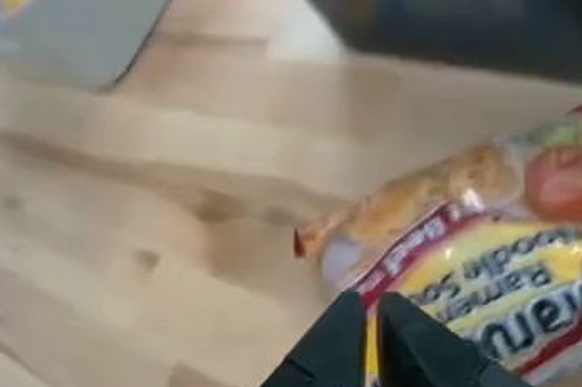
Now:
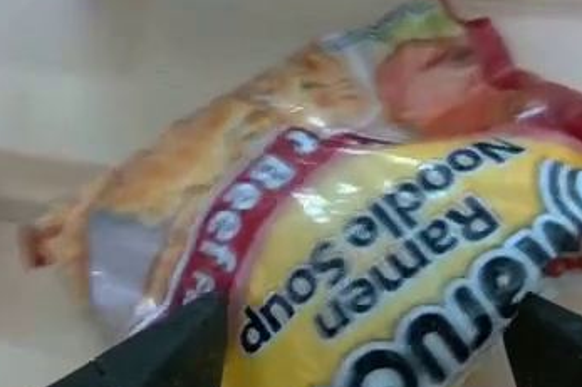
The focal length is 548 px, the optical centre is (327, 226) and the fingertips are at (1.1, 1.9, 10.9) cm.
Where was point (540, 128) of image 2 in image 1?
out of view
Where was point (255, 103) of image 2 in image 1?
[438, 181]
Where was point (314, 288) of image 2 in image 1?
[438, 297]
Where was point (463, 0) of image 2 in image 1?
out of view
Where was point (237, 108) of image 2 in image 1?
[425, 183]
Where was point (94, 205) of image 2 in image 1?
[336, 229]
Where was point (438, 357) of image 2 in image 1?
[498, 347]
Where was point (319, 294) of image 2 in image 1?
[440, 300]
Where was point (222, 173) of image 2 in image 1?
[408, 224]
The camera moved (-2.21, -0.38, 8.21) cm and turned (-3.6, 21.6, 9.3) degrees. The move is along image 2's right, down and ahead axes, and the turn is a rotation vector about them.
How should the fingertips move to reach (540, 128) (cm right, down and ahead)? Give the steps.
In image 1: out of view, so can't triangulate
Estimated depth ~ 11.9 cm
Right of the camera = (x - centre x) * depth / focal length = (540 - 327) * 11.9 / 548 = 4.6 cm
Down from the camera = (y - centre y) * depth / focal length = (128 - 226) * 11.9 / 548 = -2.1 cm
Offset = (right, down, depth) - fingertips = (4.6, -2.1, 11.9) - (1.1, 1.9, 10.9) = (3.5, -4.0, 1.0) cm
Would the fingertips close on that exact spot? no
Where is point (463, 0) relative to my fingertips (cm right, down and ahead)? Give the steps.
In image 1: out of view, so can't triangulate
Estimated depth ~ 17.3 cm
Right of the camera = (x - centre x) * depth / focal length = (463 - 327) * 17.3 / 548 = 4.3 cm
Down from the camera = (y - centre y) * depth / focal length = (0 - 226) * 17.3 / 548 = -7.1 cm
Offset = (right, down, depth) - fingertips = (4.3, -7.1, 17.3) - (1.1, 1.9, 10.9) = (3.2, -9.0, 6.4) cm
Would the fingertips close on that exact spot? no
